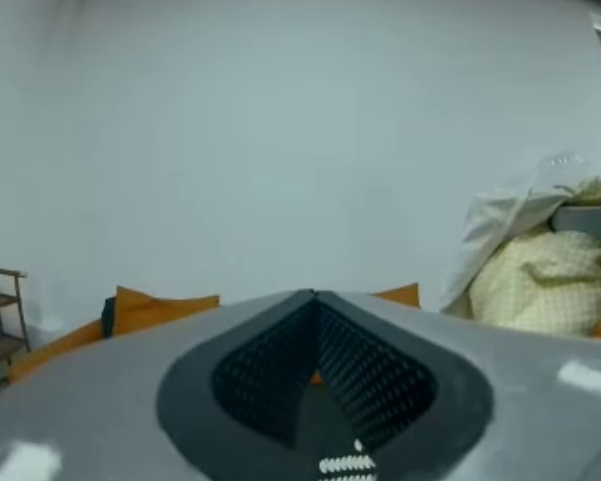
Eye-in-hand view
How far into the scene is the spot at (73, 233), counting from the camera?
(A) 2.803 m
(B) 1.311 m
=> B
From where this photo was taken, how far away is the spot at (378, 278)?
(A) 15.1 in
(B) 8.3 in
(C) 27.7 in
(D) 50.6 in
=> D
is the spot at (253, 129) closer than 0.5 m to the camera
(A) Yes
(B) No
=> B
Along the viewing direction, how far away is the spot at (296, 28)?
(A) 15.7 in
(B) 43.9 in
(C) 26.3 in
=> B
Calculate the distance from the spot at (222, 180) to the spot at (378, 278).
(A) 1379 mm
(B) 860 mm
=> B
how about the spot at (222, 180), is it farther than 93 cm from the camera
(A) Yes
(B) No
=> A
